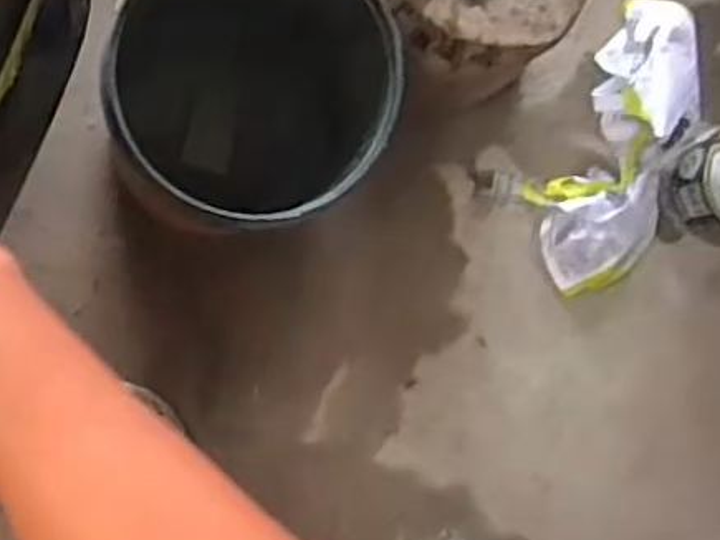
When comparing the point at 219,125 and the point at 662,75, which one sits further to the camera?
the point at 662,75

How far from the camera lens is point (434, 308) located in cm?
135.7

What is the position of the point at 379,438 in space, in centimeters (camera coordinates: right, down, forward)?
(1.7, 22.4, 133.2)

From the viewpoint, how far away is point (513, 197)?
4.619ft

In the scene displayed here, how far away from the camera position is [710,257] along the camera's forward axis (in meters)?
1.453

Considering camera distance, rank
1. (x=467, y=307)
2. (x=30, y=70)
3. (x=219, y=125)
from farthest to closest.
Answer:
(x=467, y=307), (x=219, y=125), (x=30, y=70)

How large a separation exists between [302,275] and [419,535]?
36.4cm

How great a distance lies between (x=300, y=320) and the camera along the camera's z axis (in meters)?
1.290

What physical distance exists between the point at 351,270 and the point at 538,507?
422 millimetres

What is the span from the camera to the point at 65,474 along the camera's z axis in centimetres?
32.5

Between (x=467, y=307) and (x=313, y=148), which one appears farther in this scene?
(x=467, y=307)

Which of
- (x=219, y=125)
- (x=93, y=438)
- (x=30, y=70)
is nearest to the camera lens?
(x=93, y=438)

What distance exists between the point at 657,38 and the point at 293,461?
0.727 m

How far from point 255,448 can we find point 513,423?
366 mm

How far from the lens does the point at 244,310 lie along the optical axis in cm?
126.3

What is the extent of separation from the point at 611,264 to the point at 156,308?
60.7 cm

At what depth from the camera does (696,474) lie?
4.797 ft

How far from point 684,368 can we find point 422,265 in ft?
1.276

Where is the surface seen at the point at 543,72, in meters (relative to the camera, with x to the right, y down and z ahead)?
(0.238, -0.271, 1.442)

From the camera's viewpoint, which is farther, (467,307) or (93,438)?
(467,307)

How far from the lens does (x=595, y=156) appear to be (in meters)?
1.420

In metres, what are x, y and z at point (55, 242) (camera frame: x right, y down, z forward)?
(-0.387, -0.035, 1.199)

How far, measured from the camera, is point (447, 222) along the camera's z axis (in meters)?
1.393
